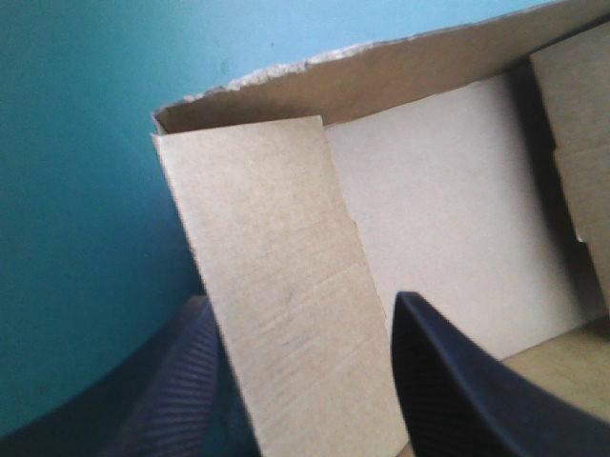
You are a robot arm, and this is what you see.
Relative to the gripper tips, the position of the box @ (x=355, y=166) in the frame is higher.
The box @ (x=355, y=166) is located 199 millimetres from the end effector's fingertips.
